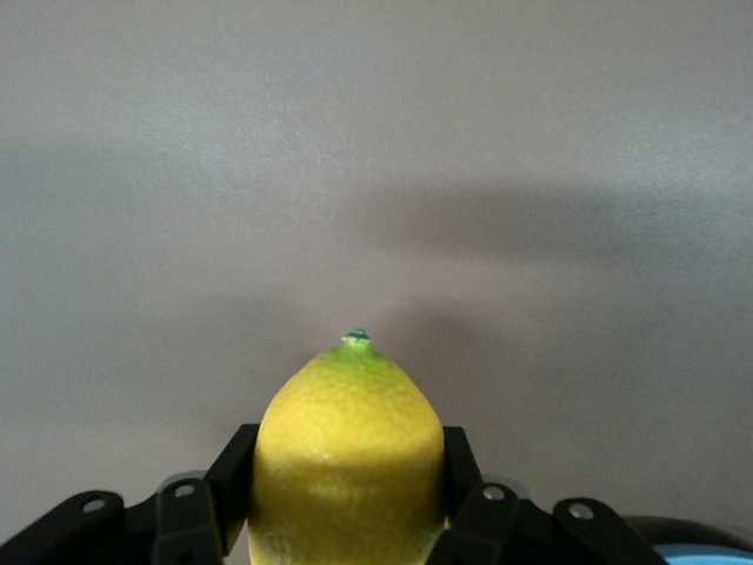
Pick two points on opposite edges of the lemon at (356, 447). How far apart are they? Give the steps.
Real span ≈ 5.5 cm
Edge pixels: (255, 447), (442, 447)
Apparent span = 442 - 255 = 187 px
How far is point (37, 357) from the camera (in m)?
0.236
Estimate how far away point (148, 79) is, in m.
0.203
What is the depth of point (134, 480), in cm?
25.0
